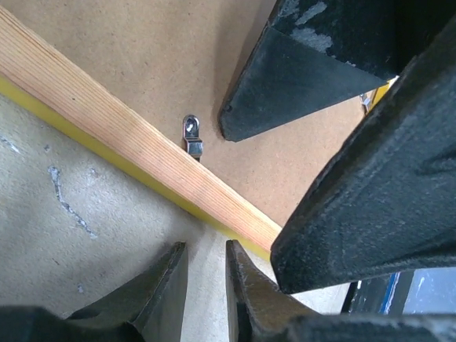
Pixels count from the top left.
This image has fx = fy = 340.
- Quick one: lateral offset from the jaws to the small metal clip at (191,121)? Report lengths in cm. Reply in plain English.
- Centering the tool tip on the small metal clip at (191,121) calls for a sideways translation of 0.6 centimetres to the left.
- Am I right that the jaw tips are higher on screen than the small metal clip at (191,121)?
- No.
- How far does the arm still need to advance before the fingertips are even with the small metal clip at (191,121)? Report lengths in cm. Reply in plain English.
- In the pointing direction, the distance still to close between the jaws and the small metal clip at (191,121) is 3.2 centimetres.
